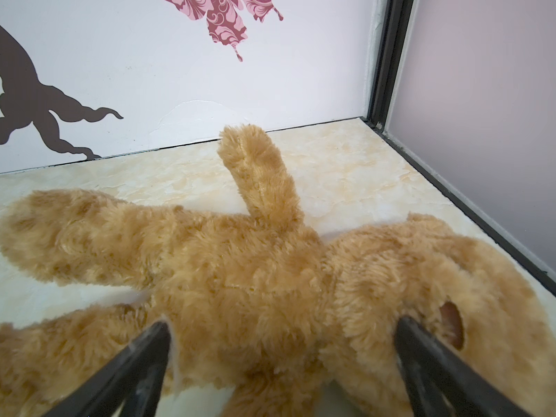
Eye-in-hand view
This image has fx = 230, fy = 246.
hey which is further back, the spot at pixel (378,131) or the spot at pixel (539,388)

spot at pixel (378,131)

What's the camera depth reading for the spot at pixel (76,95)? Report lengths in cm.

38.9

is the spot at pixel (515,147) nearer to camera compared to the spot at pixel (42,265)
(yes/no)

no

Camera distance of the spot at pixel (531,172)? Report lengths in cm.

24.8

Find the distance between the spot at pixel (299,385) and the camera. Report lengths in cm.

12.4

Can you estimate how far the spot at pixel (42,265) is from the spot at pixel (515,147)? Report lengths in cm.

44.0

